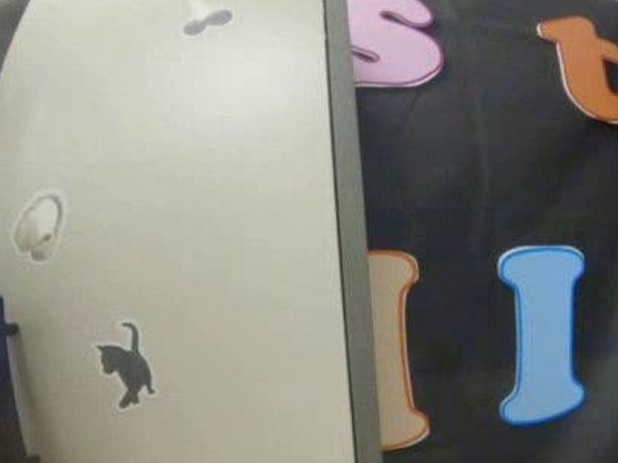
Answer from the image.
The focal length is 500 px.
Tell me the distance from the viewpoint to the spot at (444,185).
~65.4 cm
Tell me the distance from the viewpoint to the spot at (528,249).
~64.0 cm
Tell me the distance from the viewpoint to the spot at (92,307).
~27.8 cm
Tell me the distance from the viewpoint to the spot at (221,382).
~27.0 cm
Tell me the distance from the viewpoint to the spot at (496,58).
~70.8 cm
